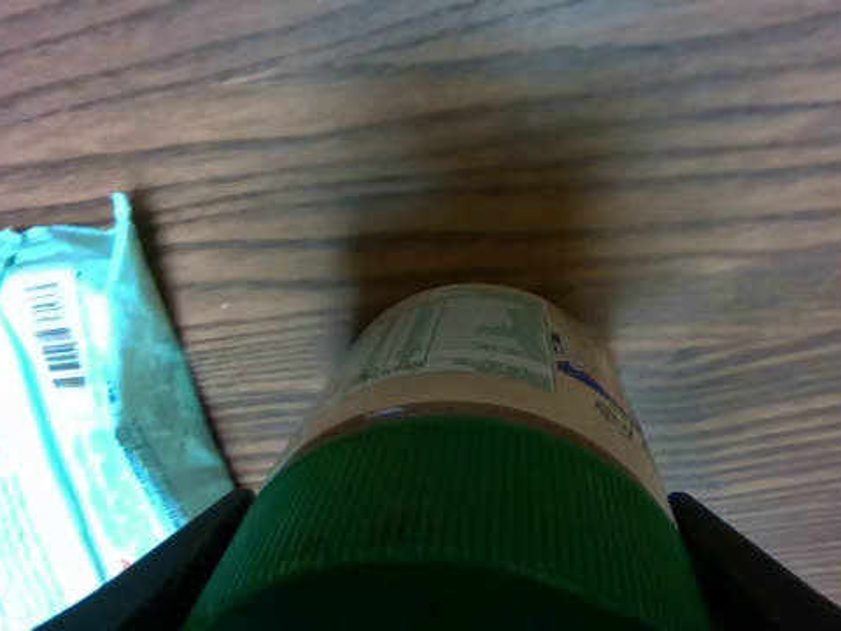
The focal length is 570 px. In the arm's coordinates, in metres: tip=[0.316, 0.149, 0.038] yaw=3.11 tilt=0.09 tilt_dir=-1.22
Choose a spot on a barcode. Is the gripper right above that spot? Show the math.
Barcode: at (56, 340)
Where the gripper would land: (473, 392)
Error right in the picture ≈ -0.089 m
Error up in the picture ≈ 0.018 m
Picture right, in the arm's axes = (cos(yaw), sin(yaw)) = (cos(3.11), sin(3.11)) = (-1.000, 0.032)
Picture up, in the arm's axes = (-sin(yaw), cos(yaw)) = (-0.032, -1.000)
Move = error right × picture right + error up × picture up = -0.089 × (-1.000, 0.032) + 0.018 × (-0.032, -1.000) = (0.088, -0.021) m
Target = tip + move = (0.316, 0.149) + (0.088, -0.021) = (0.404, 0.128) m
Distance to move = √(0.088² + (-0.021)²) = 0.090 m
Lined up (within 0.02 m)? 0.090 ≥ 0.02, so no
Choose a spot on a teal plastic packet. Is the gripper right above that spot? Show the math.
Teal plastic packet: at (69, 465)
Where the gripper would land: (473, 392)
Error right in the picture ≈ -0.091 m
Error up in the picture ≈ -0.012 m
Picture right, in the arm's axes = (cos(yaw), sin(yaw)) = (cos(3.11), sin(3.11)) = (-1.000, 0.032)
Picture up, in the arm's axes = (-sin(yaw), cos(yaw)) = (-0.032, -1.000)
Move = error right × picture right + error up × picture up = -0.091 × (-1.000, 0.032) + (-0.012) × (-0.032, -1.000) = (0.091, 0.009) m
Target = tip + move = (0.316, 0.149) + (0.091, 0.009) = (0.407, 0.158) m
Distance to move = √(0.091² + 0.009²) = 0.091 m
Lined up (within 0.02 m)? 0.091 ≥ 0.02, so no
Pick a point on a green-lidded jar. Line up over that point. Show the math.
Green-lidded jar: at (461, 510)
Where the gripper would land: (473, 392)
Error right in the picture ≈ 0.001 m
Error up in the picture ≈ 0.026 m (as if seen from straight overhead; perspective puts the point's pixel below the landing spot)
Picture right, in the arm's axes = (cos(yaw), sin(yaw)) = (cos(3.11), sin(3.11)) = (-1.000, 0.032)
Picture up, in the arm's axes = (-sin(yaw), cos(yaw)) = (-0.032, -1.000)
Move = error right × picture right + error up × picture up = 0.001 × (-1.000, 0.032) + 0.026 × (-0.032, -1.000) = (-0.002, -0.026) m
Target = tip + move = (0.316, 0.149) + (-0.002, -0.026) = (0.314, 0.123) m
Distance to move = √((-0.002)² + (-0.026)²) = 0.026 m
Lined up to begin with (within 0.02 m)? 0.026 ≥ 0.02, so no
